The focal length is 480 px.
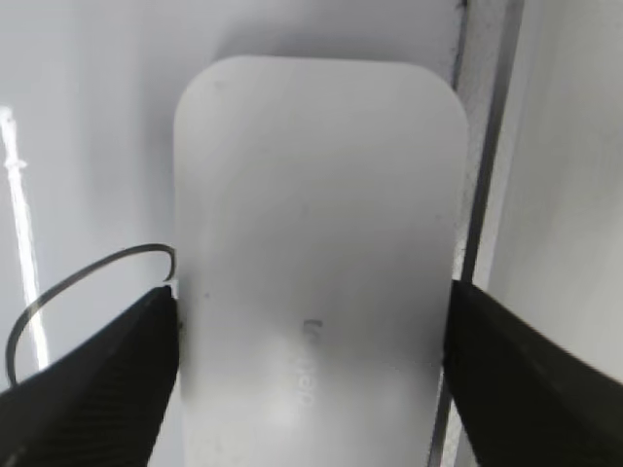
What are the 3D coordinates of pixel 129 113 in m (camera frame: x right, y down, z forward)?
(-0.050, -0.028, 0.131)

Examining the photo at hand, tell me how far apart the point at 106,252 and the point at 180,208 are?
0.053 m

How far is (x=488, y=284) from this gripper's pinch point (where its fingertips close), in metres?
0.058

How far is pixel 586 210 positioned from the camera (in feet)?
0.446

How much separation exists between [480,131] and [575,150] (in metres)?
0.027

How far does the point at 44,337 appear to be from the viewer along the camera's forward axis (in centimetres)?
15.4

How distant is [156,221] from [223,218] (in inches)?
1.79

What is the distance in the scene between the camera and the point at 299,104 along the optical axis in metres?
0.098

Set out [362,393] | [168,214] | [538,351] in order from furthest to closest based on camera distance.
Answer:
1. [168,214]
2. [362,393]
3. [538,351]

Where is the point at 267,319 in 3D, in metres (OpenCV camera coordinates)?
(-0.011, 0.024, 0.108)

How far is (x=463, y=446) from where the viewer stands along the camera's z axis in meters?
0.163

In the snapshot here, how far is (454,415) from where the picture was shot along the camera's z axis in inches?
6.21

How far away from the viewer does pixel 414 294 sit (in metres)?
0.108

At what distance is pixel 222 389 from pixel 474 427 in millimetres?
57

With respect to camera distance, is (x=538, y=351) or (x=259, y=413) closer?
(x=538, y=351)

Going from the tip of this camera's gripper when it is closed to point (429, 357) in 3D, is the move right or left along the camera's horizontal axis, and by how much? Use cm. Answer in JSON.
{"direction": "right", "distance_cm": 2.8}

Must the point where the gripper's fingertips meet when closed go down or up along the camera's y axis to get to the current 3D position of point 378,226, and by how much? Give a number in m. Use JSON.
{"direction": "up", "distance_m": 0.023}

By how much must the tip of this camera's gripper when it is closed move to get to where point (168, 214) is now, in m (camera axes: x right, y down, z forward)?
(-0.041, -0.026, 0.018)

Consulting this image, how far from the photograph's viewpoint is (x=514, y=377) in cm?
8.5

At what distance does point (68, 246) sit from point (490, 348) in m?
0.120

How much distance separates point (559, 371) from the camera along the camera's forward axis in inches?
3.14

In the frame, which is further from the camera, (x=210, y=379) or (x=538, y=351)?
(x=210, y=379)

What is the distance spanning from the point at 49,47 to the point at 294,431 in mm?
117

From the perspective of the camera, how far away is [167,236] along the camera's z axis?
0.465ft

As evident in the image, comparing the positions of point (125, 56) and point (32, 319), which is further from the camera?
point (32, 319)

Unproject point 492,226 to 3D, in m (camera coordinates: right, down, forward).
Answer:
(0.052, 0.003, 0.139)

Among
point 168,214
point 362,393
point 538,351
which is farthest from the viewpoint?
point 168,214
